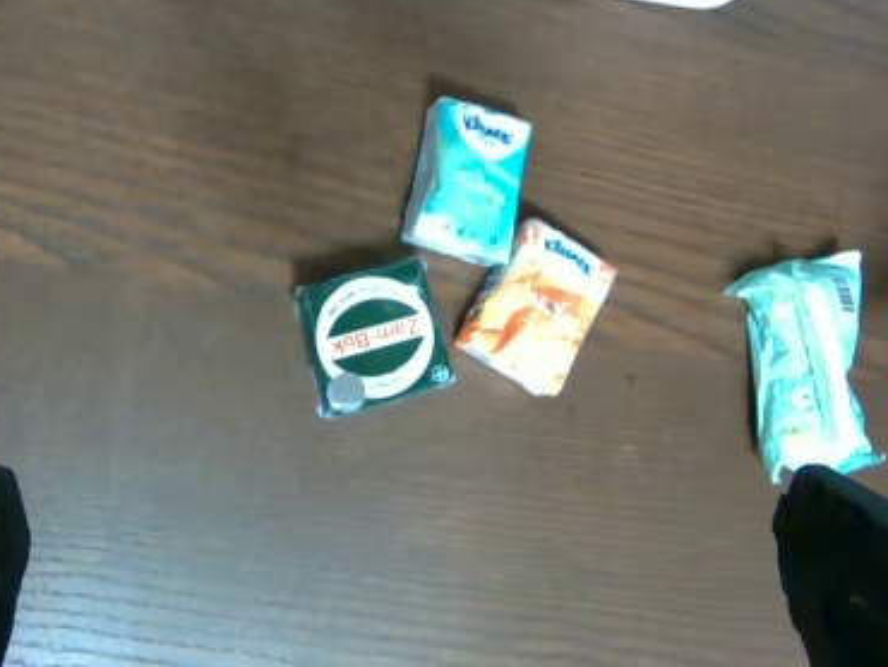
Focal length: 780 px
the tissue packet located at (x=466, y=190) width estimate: 5.2 centimetres.
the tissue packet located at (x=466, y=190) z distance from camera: 37.5 centimetres.
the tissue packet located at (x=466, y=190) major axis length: 7.6 centimetres.
